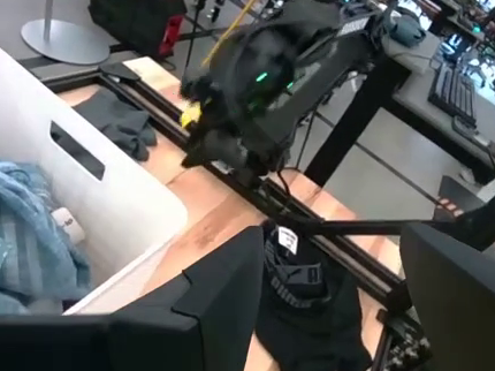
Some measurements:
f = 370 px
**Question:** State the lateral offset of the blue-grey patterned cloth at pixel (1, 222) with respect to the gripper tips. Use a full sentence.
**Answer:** The horizontal offset in the image from the tool tip to the blue-grey patterned cloth at pixel (1, 222) is 9.9in left.

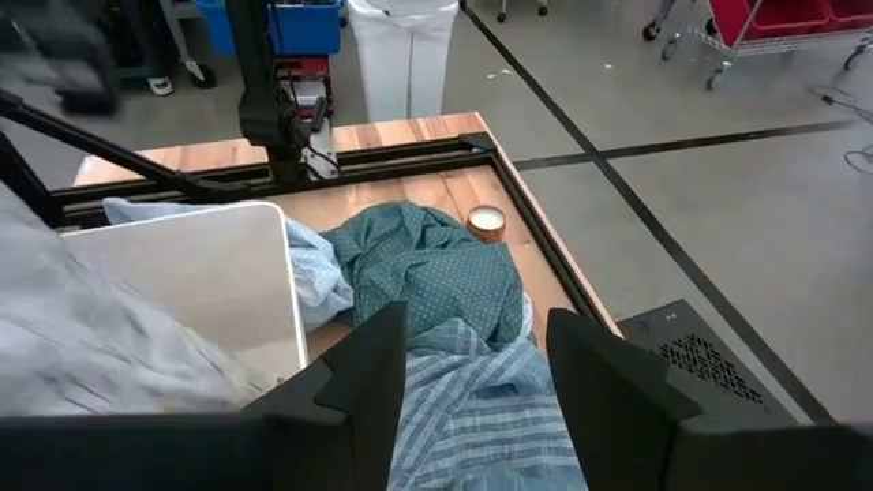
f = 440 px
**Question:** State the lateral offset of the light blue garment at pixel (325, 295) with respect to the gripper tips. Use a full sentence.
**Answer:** The horizontal offset in the image from the tool tip to the light blue garment at pixel (325, 295) is 5.5in left.

